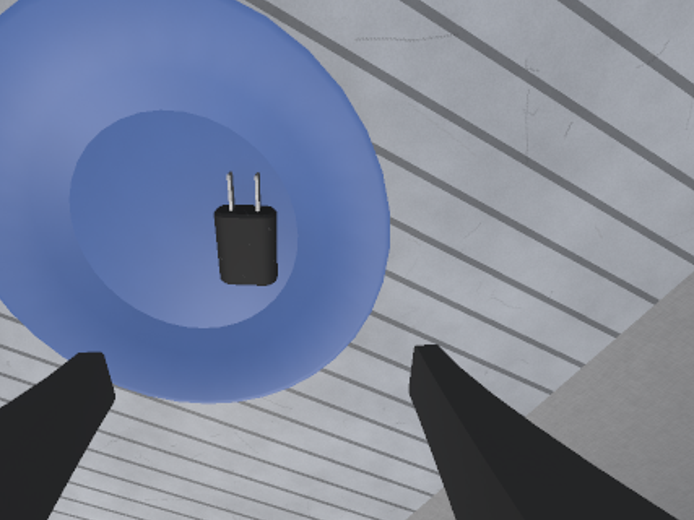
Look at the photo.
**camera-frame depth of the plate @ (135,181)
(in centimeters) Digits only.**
18.9

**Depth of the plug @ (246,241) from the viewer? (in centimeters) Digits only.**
18.8

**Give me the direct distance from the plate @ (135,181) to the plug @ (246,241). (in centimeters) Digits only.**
6.3

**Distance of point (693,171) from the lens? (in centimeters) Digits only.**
21.3

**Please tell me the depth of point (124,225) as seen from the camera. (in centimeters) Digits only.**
19.8

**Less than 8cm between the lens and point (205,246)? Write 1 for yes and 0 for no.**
0

